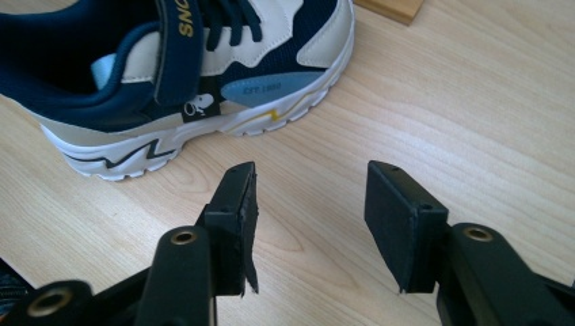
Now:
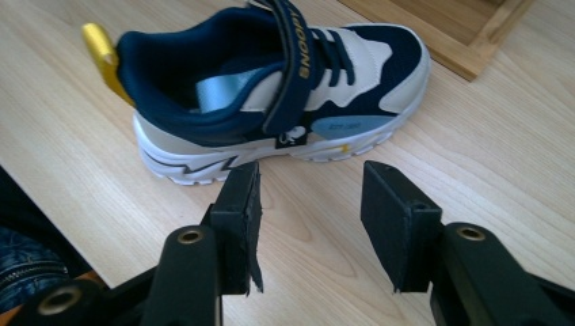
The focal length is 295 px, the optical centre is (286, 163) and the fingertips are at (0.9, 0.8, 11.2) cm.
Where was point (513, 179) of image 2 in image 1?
[464, 122]
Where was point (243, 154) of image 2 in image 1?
[163, 136]
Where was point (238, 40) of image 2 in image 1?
[131, 13]
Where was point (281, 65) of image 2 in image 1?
[155, 25]
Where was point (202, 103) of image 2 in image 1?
[99, 86]
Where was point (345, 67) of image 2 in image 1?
[249, 23]
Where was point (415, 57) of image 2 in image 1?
[331, 3]
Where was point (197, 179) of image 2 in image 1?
[126, 173]
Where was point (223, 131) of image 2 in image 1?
[114, 109]
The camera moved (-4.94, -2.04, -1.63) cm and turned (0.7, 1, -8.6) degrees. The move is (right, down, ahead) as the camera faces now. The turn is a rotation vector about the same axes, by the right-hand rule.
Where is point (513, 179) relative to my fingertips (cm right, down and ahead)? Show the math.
In image 1: (464, 122)
Lens distortion: small
Without the rotation = (464, 122) rotated by (-0.7, -1, 8.6) degrees = (461, 152)
Parallax in x = 461 − 513 = -52 px
Pixels from centre = 461 − 286 = 175 px
Depth = (focal length × move right − pixels from centre × move ahead) ÷ parallax = (295 × (-4.94) − 175 × (-1.63)) ÷ (-52) = (-1457.3 − (-285.25)) ÷ (-52) = -1172.05 ÷ (-52) = 22.5 cm
Right of the camera ≈ 17.5 cm
Down from the camera ≈ 1.3 cm
From the fingertips = (right, down, depth) − fingertips = (17.5, 1.3, 22.5) − (0.9, 0.8, 11.2) = (16.6, 0.5, 11.3) cm
If I closed now, would that point be between the fingertips? no
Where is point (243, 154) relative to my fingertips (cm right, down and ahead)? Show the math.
In image 1: (163, 136)
Lens distortion: small
Without the rotation = (163, 136) rotated by (-0.7, -1, 8.6) degrees = (162, 121)
Parallax in x = 162 − 243 = -81 px
Pixels from centre = 162 − 286 = -124 px
Depth = (focal length × move right − pixels from centre × move ahead) ÷ parallax = (295 × (-4.94) − (-124) × (-1.63)) ÷ (-81) = (-1457.3 − 202.12) ÷ (-81) = -1659.42 ÷ (-81) = 20.5 cm
Right of the camera = (x − centre x) × depth ÷ focal length = (243 − 286) × 20.5 ÷ 295 = -3.0 cm
Down from the camera = (y − centre y) × depth ÷ focal length = (154 − 163) × 20.5 ÷ 295 = -0.6 cm
From the fingertips = (right, down, depth) − fingertips = (-3.0, -0.6, 20.5) − (0.9, 0.8, 11.2) = (-3.9, -1.4, 9.3) cm
If I closed now, would that point be between the fingertips? no
